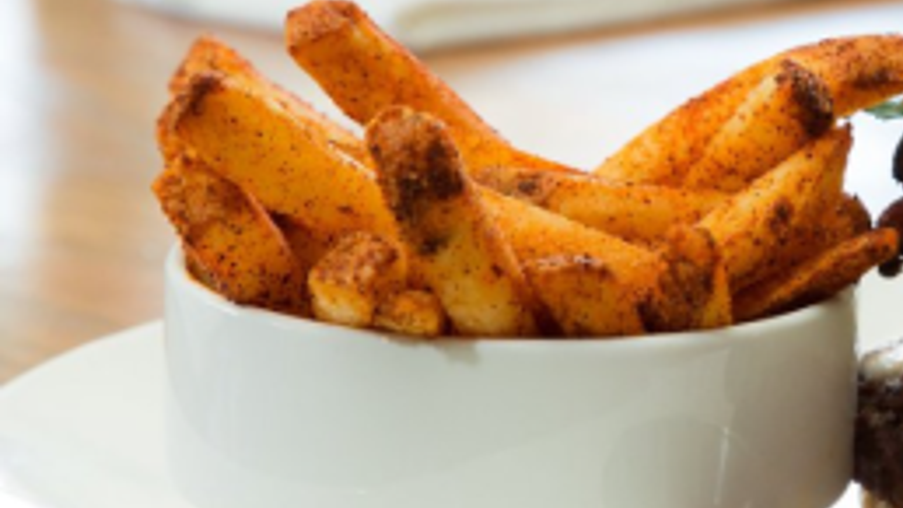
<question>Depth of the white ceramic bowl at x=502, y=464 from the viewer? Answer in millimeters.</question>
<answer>501 mm</answer>
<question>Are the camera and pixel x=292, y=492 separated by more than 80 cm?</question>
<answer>no</answer>
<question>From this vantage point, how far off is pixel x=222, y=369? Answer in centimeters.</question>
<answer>51.2 cm</answer>
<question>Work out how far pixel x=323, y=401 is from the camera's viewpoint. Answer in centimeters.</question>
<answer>50.2 cm</answer>
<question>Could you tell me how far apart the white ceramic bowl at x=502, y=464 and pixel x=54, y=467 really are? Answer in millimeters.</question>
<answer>123 mm</answer>
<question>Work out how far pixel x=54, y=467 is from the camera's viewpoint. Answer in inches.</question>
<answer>23.2 in</answer>
